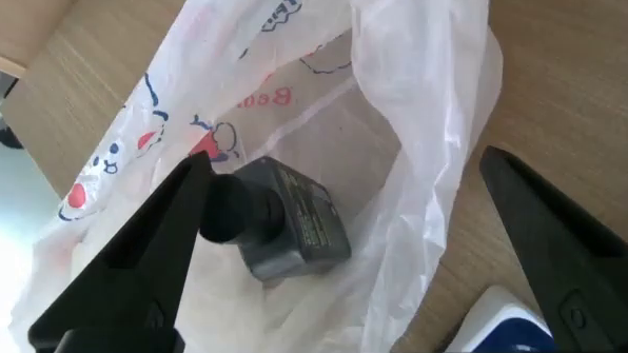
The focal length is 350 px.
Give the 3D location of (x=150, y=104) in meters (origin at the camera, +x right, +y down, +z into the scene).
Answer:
(-0.065, -0.029, 0.139)

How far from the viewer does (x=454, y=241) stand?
0.233 m

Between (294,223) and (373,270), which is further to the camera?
(373,270)

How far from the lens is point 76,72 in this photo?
0.419 metres

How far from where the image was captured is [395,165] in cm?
24.6

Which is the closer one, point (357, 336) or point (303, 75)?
point (357, 336)

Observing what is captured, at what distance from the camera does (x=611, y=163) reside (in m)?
0.213

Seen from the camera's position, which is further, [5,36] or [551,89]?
[5,36]

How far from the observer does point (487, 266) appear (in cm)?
22.3

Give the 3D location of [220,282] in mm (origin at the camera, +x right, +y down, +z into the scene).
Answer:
(-68, 78, 252)

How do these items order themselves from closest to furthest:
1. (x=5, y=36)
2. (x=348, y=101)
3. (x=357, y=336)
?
(x=357, y=336), (x=348, y=101), (x=5, y=36)

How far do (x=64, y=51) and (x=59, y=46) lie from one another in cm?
1.7

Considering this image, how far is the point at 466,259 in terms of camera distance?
0.748 feet

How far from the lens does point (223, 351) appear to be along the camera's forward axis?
22.9 cm

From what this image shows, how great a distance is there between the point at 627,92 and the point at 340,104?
18.9cm

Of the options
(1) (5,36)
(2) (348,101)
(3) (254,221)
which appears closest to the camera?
(3) (254,221)

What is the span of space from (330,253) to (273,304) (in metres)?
0.084

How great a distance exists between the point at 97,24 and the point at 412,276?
470 millimetres

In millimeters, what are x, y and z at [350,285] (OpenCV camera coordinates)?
(25, 74, 235)

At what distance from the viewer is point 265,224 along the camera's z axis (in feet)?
0.493

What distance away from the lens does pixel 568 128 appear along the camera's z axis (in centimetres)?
22.7

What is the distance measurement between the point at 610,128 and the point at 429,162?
0.142m

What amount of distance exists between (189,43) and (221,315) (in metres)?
0.185
